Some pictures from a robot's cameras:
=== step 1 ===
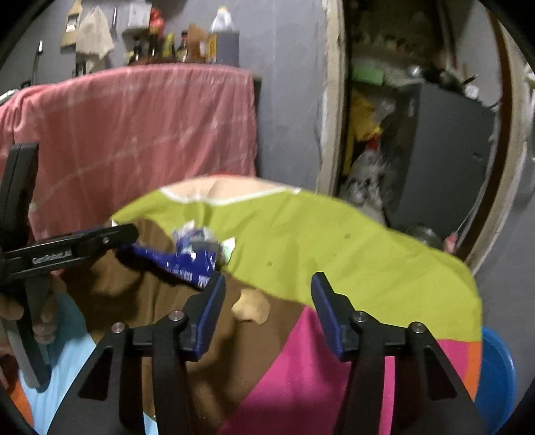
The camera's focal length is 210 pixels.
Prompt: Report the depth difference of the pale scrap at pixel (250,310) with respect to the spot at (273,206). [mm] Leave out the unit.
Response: -128

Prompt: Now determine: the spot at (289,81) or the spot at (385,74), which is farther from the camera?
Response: spot at (385,74)

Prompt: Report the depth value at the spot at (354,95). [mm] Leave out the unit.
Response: 1149

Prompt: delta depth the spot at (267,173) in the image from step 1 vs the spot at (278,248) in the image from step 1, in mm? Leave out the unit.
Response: 502

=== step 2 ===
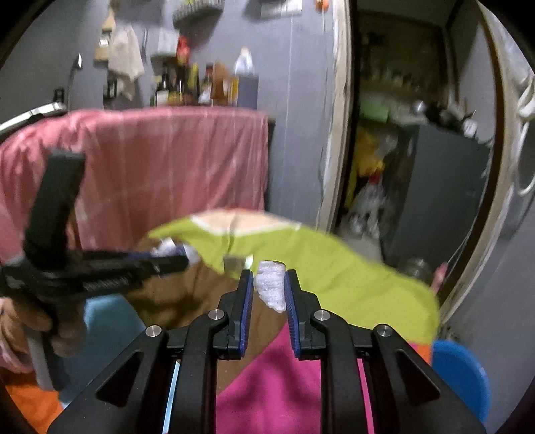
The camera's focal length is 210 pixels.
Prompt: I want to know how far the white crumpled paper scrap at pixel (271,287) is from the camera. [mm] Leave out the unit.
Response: 113

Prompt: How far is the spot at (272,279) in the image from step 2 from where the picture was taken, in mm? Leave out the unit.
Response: 118

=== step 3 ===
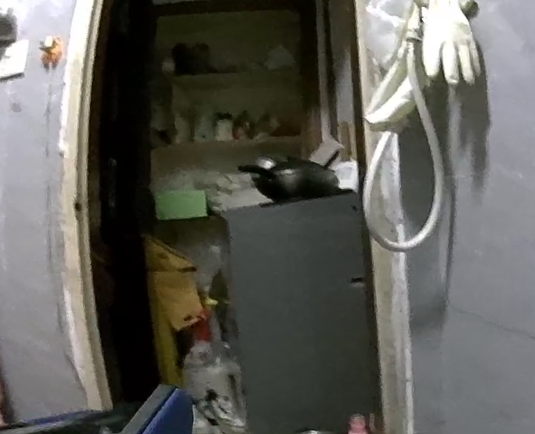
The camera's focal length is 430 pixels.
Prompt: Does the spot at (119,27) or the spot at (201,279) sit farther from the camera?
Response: spot at (201,279)

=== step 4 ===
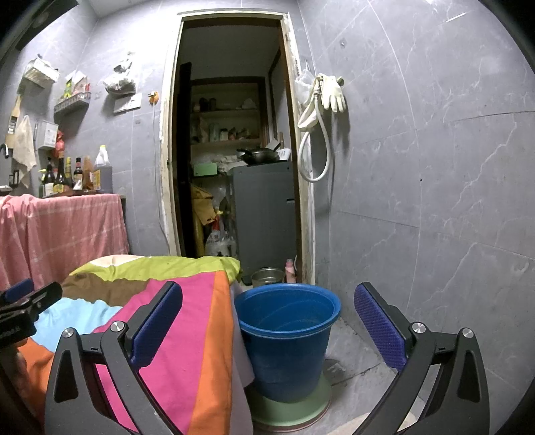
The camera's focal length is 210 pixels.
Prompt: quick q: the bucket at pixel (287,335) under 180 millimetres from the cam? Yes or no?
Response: no

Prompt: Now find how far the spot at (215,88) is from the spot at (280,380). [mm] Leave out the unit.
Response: 2634

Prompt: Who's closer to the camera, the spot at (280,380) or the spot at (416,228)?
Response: spot at (280,380)

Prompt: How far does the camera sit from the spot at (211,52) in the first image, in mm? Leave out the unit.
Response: 411

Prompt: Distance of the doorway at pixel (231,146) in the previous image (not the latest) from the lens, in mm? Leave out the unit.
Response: 2219

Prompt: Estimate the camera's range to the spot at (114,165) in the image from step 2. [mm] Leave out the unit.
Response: 267

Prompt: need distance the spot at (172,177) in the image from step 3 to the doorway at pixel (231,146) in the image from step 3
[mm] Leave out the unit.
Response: 344

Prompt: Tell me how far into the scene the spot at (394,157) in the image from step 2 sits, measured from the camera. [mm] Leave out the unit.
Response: 1226

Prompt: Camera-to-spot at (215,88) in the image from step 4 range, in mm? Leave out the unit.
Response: 2016

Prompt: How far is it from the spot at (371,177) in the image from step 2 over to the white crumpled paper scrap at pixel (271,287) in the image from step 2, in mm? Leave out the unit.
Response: 1587

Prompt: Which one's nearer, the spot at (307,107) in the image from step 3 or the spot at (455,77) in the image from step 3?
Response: spot at (455,77) in the image from step 3

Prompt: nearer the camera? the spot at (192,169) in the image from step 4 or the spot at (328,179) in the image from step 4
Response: spot at (328,179) in the image from step 4

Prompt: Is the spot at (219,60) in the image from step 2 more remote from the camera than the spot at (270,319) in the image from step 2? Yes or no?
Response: yes

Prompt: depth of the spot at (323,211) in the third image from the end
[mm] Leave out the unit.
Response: 753

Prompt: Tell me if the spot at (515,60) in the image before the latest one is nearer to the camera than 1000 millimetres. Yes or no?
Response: yes

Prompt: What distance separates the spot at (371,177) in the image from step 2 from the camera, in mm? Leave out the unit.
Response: 1417

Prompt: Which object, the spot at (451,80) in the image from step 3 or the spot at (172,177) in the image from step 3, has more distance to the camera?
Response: spot at (172,177) in the image from step 3

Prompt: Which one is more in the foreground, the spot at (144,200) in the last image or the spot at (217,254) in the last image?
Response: spot at (144,200) in the last image

